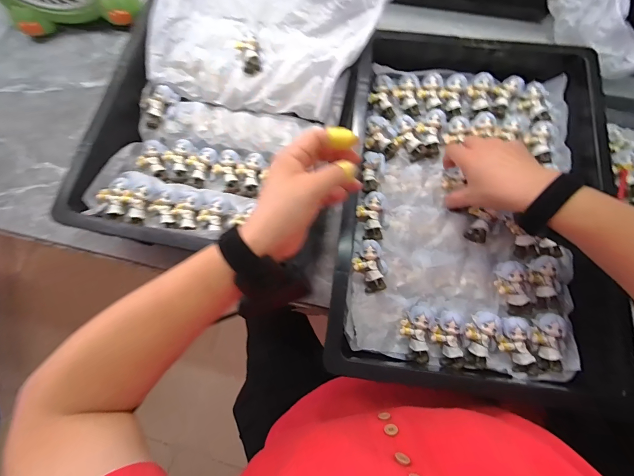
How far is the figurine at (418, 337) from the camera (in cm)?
38.7
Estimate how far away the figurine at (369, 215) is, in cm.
43.1
